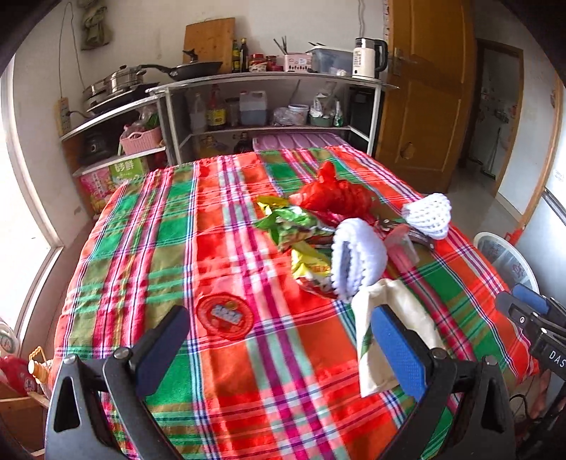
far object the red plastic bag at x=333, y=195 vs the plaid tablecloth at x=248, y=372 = The red plastic bag.
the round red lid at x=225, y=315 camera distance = 15.1 cm.
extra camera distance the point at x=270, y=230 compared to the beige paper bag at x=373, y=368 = 8.6 cm.
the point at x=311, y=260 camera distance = 18.8 cm.
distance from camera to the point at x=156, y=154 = 100.5 cm.
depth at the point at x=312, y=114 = 110.9 cm.
